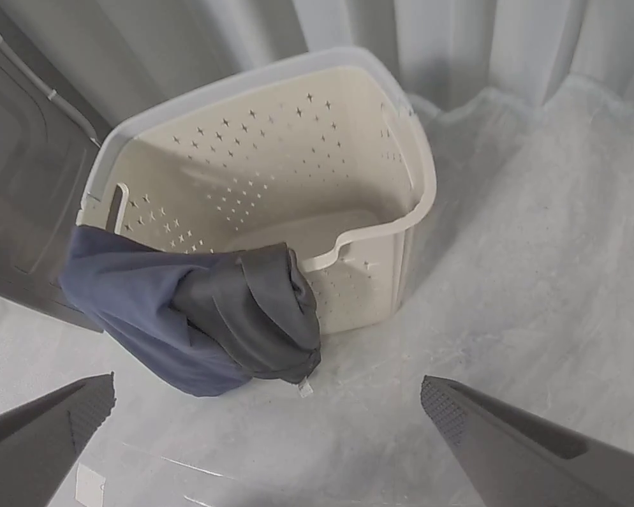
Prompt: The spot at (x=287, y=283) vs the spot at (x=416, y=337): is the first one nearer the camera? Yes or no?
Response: Yes.

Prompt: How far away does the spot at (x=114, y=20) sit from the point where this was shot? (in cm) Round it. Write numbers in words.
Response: Forty-five centimetres.

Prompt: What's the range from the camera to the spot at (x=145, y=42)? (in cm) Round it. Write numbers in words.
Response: Fifty-one centimetres.

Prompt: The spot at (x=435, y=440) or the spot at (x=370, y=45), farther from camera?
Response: The spot at (x=370, y=45).

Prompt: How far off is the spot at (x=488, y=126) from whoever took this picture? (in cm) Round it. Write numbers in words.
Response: Sixty-seven centimetres.

